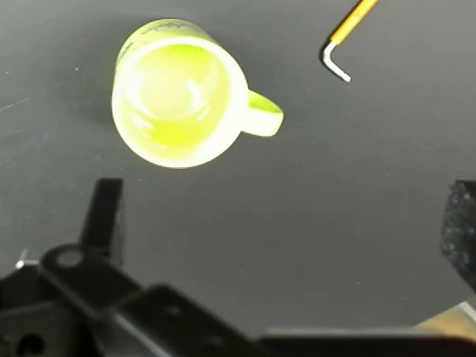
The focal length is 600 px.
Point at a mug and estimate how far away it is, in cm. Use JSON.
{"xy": [178, 99], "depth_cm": 45.3}
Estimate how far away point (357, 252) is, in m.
0.544
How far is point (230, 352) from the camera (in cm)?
8.3
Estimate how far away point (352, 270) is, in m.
0.550
